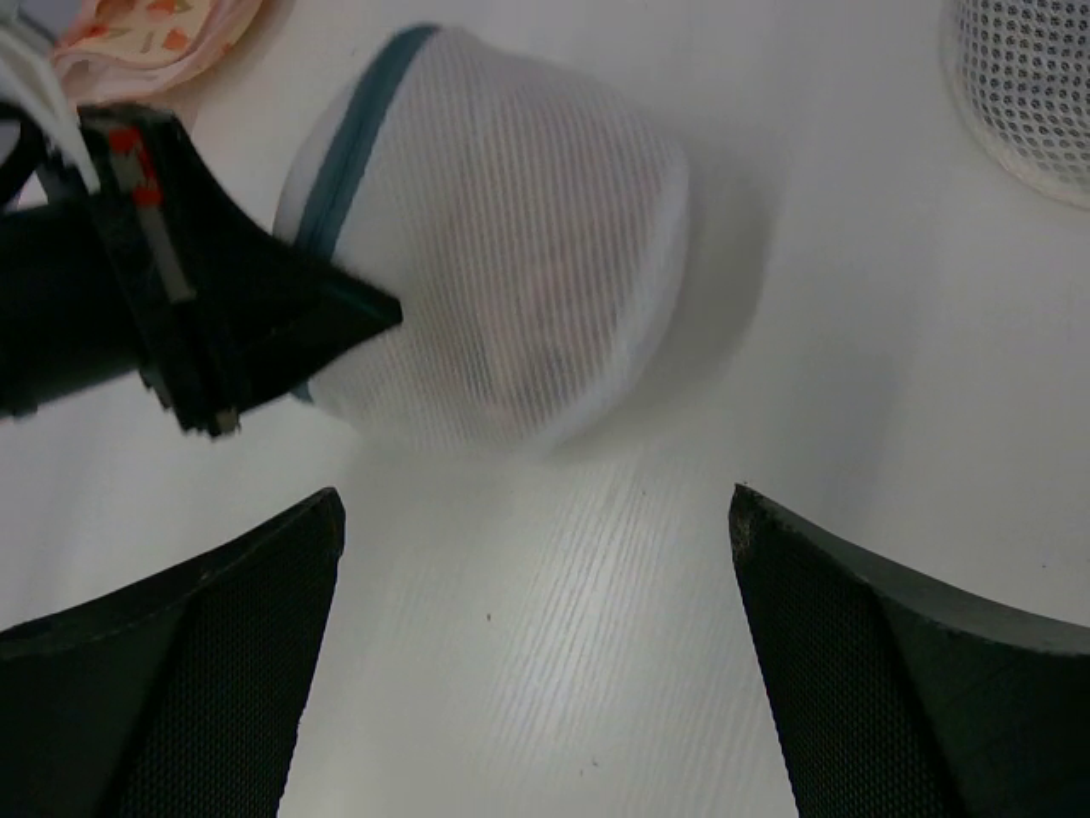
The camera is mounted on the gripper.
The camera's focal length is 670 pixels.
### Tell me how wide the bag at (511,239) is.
16.4 centimetres

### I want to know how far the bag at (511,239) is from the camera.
25.8 centimetres

